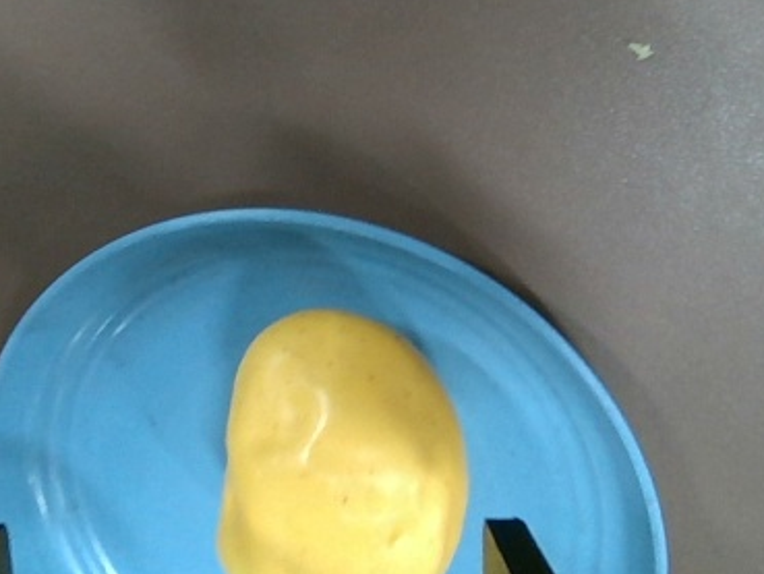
the light-blue plate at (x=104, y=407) forward distance from tips along the approach axis: 82 millimetres
the yellow potato lateral side relative to the gripper: right
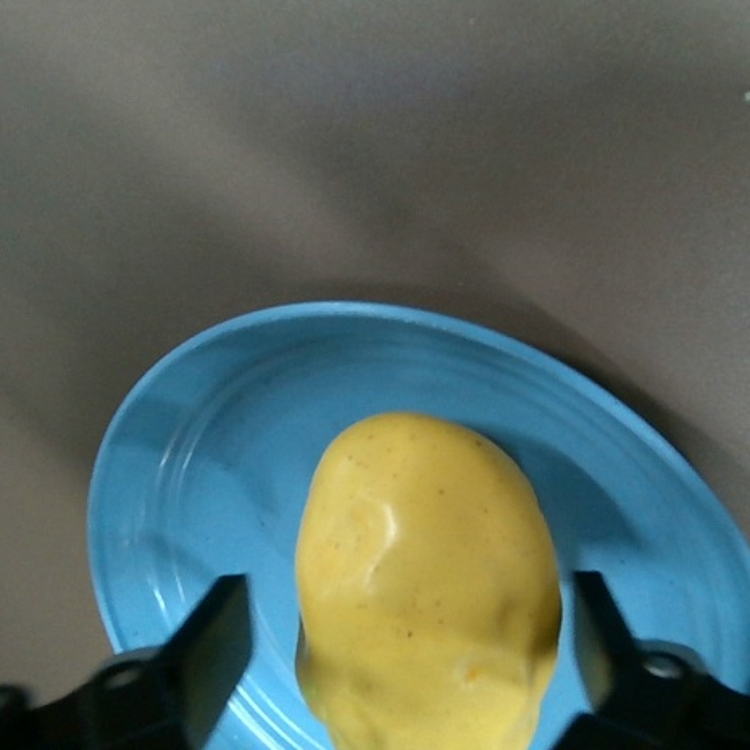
the plate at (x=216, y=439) forward distance from tips along the approach axis: 22 millimetres
the plate lateral side relative to the gripper: left
